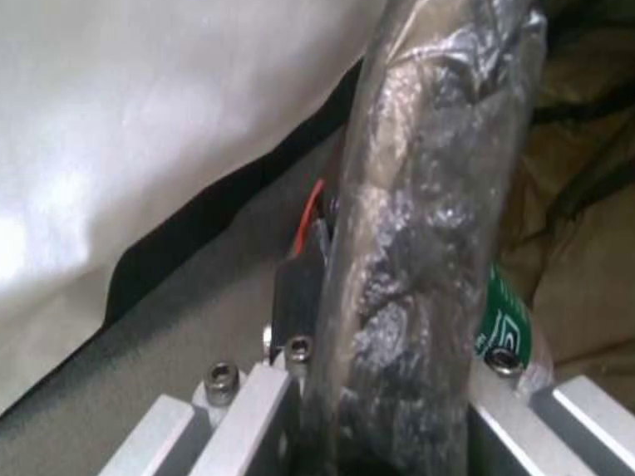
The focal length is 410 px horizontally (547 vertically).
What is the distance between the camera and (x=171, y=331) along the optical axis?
10.50 inches

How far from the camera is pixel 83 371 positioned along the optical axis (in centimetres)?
24.1

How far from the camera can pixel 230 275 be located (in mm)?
294

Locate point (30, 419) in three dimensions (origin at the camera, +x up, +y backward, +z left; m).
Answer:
(-0.081, -0.229, 0.171)

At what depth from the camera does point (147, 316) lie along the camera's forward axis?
26.8 cm

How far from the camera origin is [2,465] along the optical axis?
0.754 ft

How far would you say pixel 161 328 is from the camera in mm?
266

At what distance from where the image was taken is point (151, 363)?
0.263 m

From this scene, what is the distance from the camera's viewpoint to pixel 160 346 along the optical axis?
0.865 feet

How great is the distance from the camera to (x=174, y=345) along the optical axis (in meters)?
0.270
